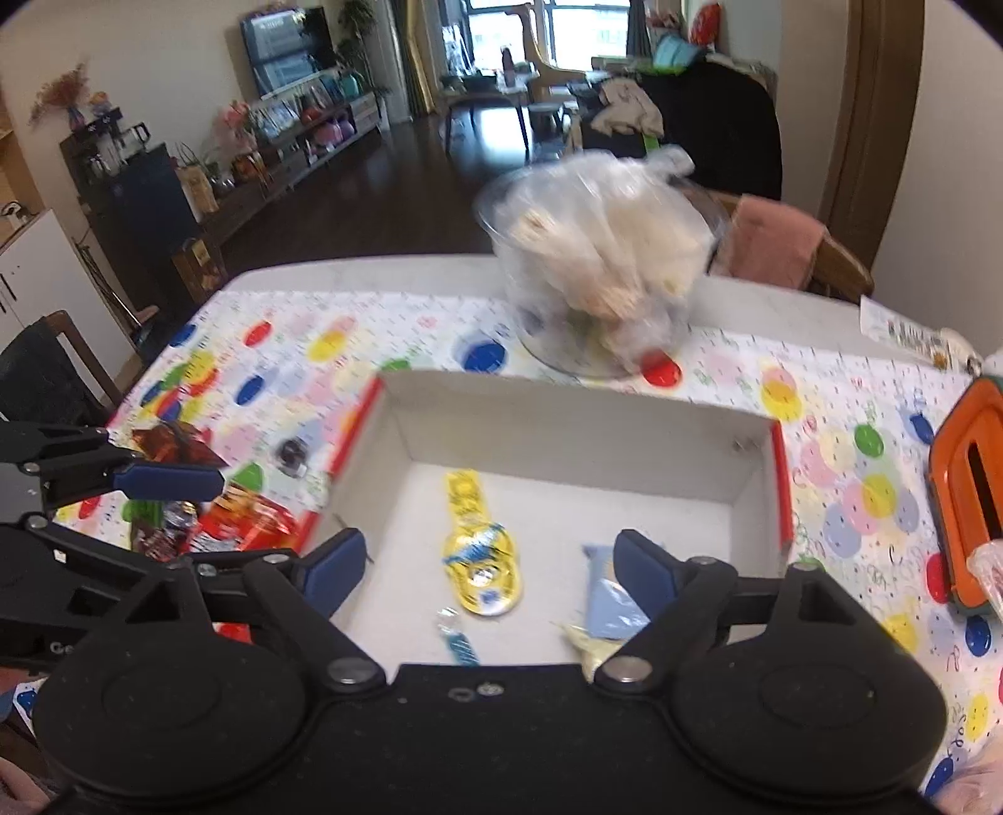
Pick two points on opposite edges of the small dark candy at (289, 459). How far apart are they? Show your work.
Actual size ≈ 3.8 cm
Opposite edges: (284, 474), (299, 437)
Size in pixels = √((299 − 284)² + (474 − 437)²) = 40 px
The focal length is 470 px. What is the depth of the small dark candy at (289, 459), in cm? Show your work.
Depth = focal length × actual size ÷ size in pixels = 470 × 3.8 ÷ 40 = 44.6 cm
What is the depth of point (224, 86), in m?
2.200
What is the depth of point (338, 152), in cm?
323.9
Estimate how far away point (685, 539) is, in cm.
33.2
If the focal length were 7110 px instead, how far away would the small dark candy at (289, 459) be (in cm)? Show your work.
Depth = focal length × actual size ÷ size in pixels = 7110 × 3.8 ÷ 40 = 675.5 cm
